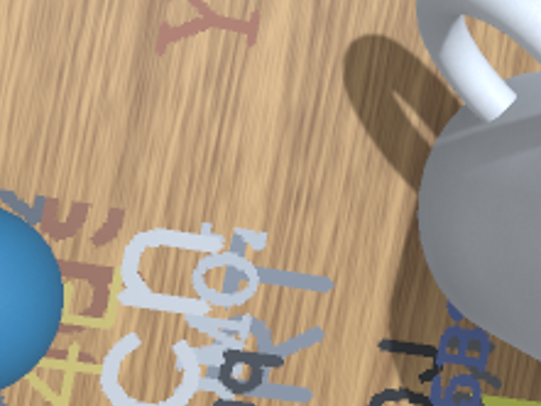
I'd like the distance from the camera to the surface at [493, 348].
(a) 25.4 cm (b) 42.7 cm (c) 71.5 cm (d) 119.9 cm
(a) 25.4 cm
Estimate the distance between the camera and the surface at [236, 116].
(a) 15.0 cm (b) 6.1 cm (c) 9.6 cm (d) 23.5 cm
(d) 23.5 cm
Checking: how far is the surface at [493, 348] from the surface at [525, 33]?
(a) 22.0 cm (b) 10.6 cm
(b) 10.6 cm
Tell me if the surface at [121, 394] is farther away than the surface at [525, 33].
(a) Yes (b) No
(a) Yes
